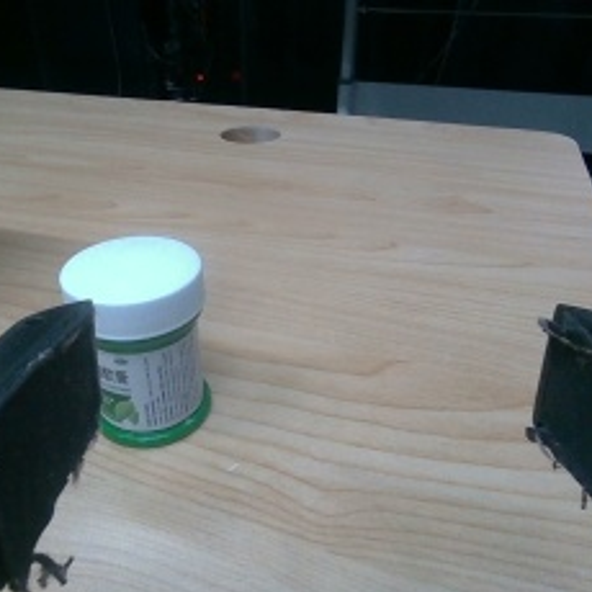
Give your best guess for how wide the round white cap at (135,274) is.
I'd estimate 3.8 centimeters.
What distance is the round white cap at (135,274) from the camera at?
About 15.8 centimeters from the camera.
